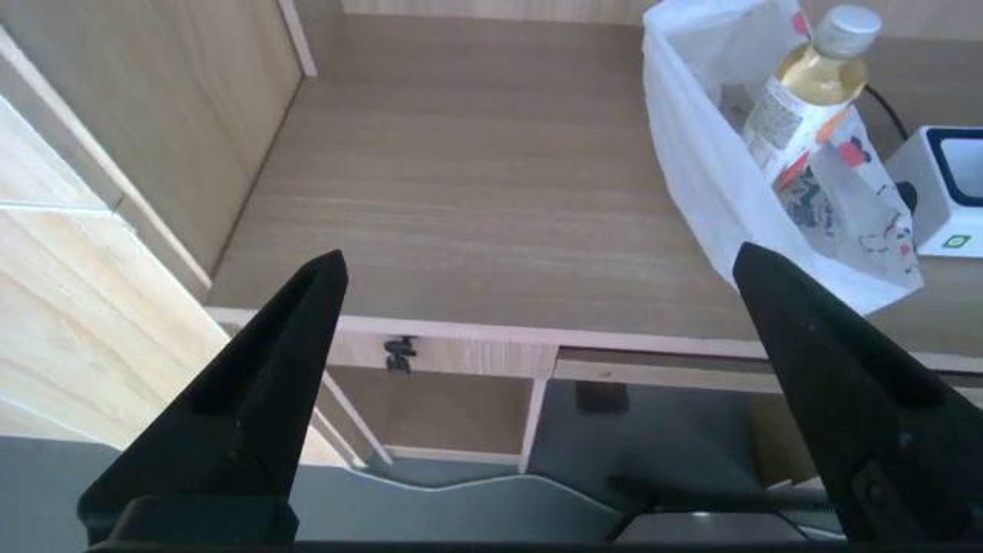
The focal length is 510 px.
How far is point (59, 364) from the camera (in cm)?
61.1
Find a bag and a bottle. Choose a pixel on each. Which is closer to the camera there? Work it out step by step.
Bag: pixel (834, 221), depth ≈ 45.6 cm
Bottle: pixel (814, 86), depth ≈ 39.9 cm
Compare the depths: 39.9 < 45.6
Closer: bottle
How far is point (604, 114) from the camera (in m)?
0.573
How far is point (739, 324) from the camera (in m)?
0.427
